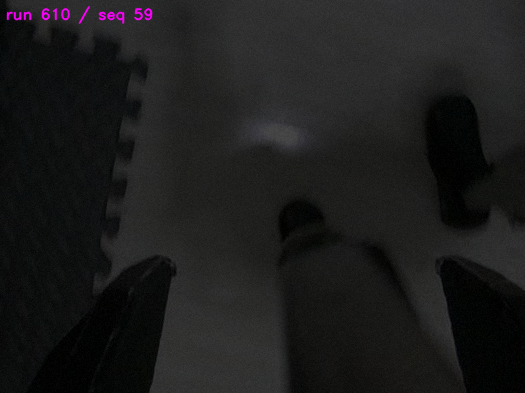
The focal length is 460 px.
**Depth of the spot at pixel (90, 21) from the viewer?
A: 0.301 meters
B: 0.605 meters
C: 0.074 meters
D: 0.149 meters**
B

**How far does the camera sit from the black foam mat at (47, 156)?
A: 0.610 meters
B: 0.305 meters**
A

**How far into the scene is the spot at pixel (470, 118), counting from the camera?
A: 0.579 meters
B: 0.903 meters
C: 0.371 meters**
A

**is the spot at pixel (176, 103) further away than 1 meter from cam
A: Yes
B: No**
B

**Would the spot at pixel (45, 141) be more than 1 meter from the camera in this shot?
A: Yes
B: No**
B

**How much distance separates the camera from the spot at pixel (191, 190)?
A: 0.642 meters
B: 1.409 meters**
A

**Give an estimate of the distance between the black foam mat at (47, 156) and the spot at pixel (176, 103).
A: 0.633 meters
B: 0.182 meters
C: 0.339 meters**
B

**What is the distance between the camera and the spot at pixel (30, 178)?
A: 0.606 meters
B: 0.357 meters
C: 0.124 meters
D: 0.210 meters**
A

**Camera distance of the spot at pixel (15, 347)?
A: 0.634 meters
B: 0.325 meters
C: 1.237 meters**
A

